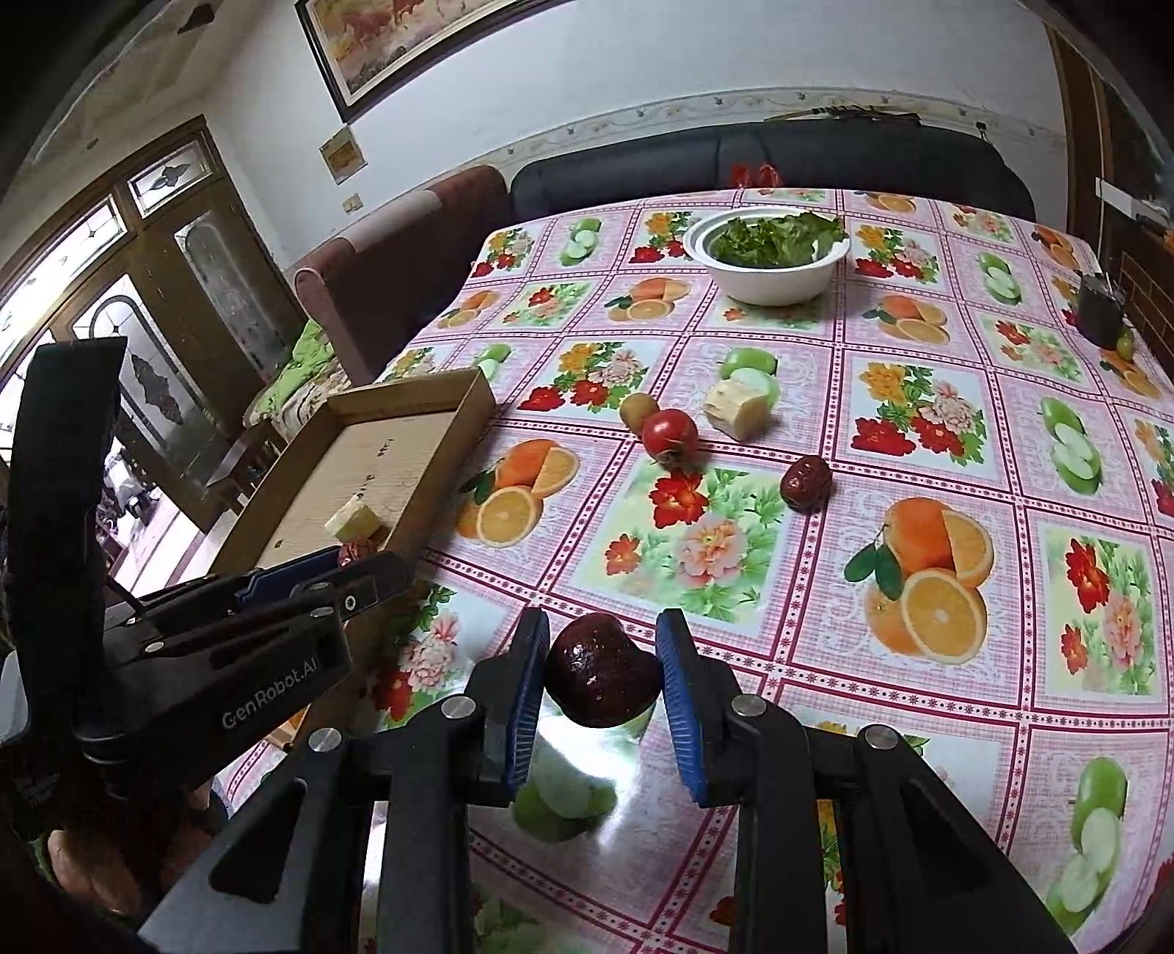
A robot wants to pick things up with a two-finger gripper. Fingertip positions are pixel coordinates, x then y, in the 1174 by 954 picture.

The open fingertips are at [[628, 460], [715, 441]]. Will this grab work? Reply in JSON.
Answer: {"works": true}

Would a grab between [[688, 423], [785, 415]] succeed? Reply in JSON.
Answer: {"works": true}

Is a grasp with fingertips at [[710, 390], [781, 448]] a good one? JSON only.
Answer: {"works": true}

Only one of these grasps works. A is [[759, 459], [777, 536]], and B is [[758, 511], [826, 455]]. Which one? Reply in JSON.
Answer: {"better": "B", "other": "slips"}

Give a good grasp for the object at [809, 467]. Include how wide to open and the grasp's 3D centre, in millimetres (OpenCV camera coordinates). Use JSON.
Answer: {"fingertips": [[776, 469], [836, 511]], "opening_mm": 43, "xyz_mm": [107, -8, 219]}

